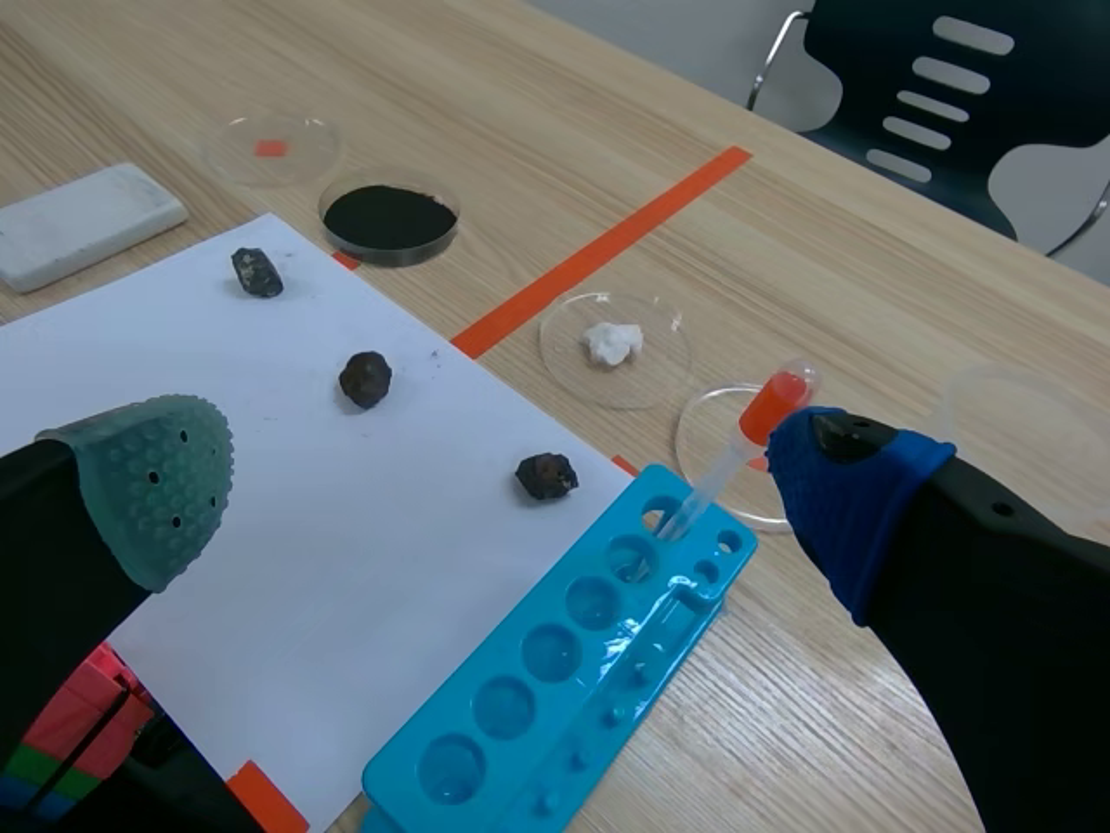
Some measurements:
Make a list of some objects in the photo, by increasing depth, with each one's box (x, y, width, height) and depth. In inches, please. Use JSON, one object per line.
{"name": "blue test tube rack", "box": [362, 465, 394, 368], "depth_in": 7.8}
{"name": "dark rock", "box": [515, 453, 64, 47], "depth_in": 12.5}
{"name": "white paper sheet", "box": [0, 215, 628, 615], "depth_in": 12.6}
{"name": "dark rock", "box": [338, 352, 54, 58], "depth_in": 13.4}
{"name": "clear petri dish", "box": [675, 384, 116, 149], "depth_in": 14.7}
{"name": "dark rock", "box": [231, 248, 52, 50], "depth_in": 14.8}
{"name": "white rectangular block", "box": [0, 163, 187, 130], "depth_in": 14.9}
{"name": "white powder chunk", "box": [581, 323, 62, 45], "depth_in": 15.1}
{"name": "clear petri dish", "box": [539, 293, 153, 117], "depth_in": 15.1}
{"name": "clear petri dish", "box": [926, 364, 184, 171], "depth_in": 15.7}
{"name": "petri dish with black powder", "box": [319, 168, 141, 99], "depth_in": 17.2}
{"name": "clear petri dish", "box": [203, 111, 139, 76], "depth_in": 18.6}
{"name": "black chair", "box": [748, 0, 362, 239], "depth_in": 40.1}

